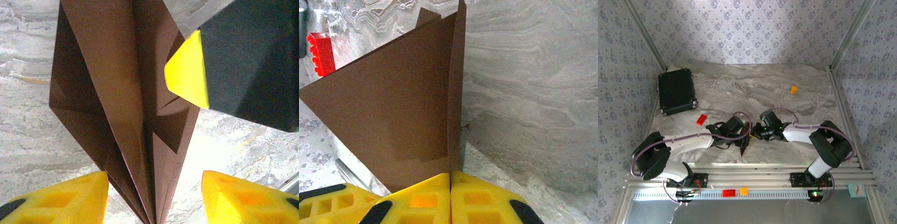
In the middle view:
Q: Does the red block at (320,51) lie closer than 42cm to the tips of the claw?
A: yes
